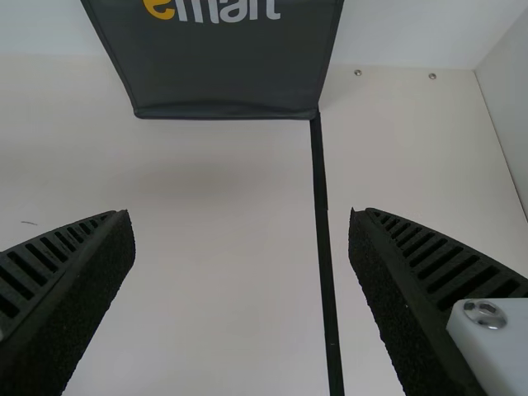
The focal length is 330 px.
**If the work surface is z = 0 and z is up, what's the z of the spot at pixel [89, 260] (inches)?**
approx. 13 in

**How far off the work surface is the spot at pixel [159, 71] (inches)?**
approx. 4 in

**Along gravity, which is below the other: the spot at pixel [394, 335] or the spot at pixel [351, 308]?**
the spot at pixel [351, 308]

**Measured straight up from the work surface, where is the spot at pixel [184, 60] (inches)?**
approx. 5 in

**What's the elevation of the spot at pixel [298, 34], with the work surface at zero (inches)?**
approx. 6 in

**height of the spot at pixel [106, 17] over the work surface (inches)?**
approx. 7 in

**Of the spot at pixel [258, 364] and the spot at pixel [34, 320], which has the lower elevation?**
the spot at pixel [258, 364]

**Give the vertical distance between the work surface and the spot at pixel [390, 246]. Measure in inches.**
approx. 13 in

